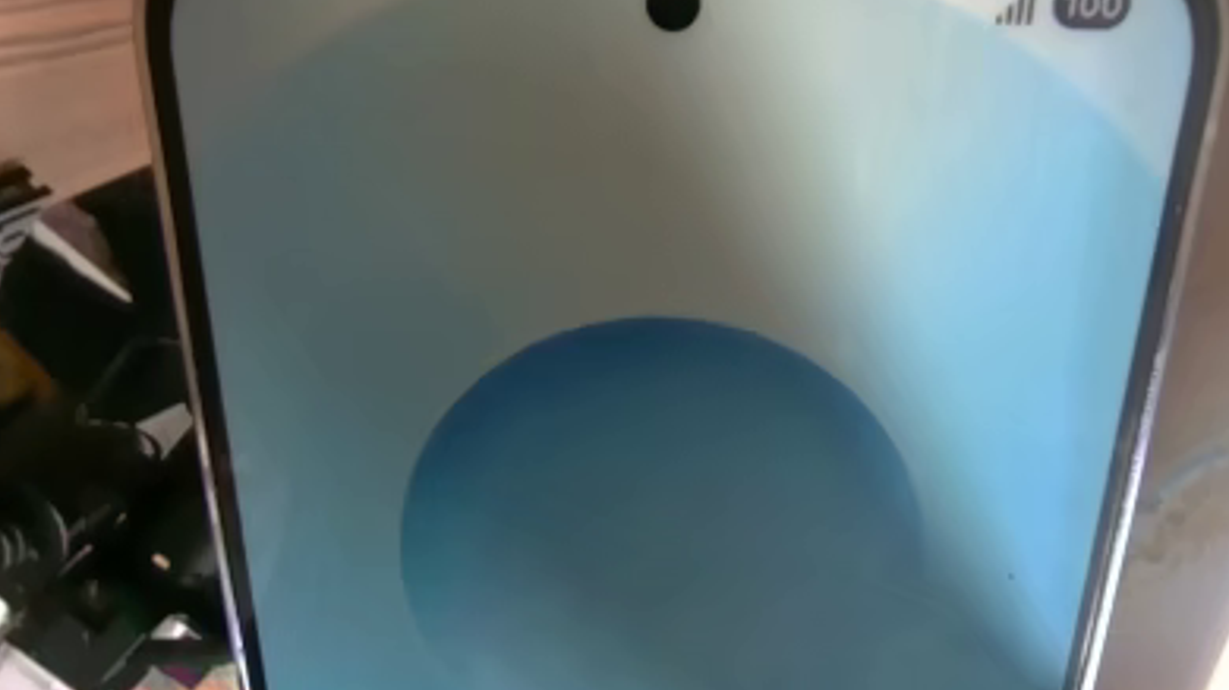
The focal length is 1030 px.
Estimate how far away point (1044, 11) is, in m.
0.064
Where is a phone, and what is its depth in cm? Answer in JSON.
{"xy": [679, 200], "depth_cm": 6.9}
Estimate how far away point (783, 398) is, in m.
0.074
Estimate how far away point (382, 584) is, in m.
0.081
